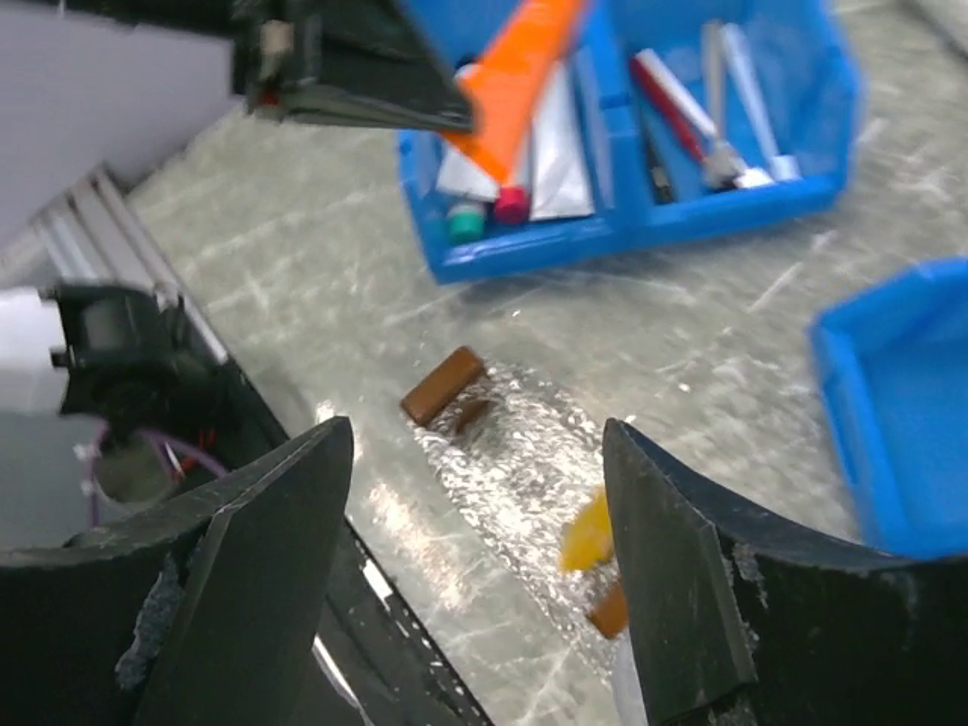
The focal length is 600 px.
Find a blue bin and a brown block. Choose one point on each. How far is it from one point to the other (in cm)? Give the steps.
Blue bin: pixel (893, 347), depth: about 42.0 cm
Brown block: pixel (462, 369), depth: about 38.7 cm
Offset across the image: about 30.5 cm
Depth offset = 42.0 - 38.7 = 3.3 cm
Distance = sqrt(offset across the image^2 + depth offset^2) = sqrt(30.5^2 + 3.3^2) = 30.7 cm
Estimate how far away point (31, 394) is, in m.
0.355
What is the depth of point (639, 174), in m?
0.403
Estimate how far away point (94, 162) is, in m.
0.604
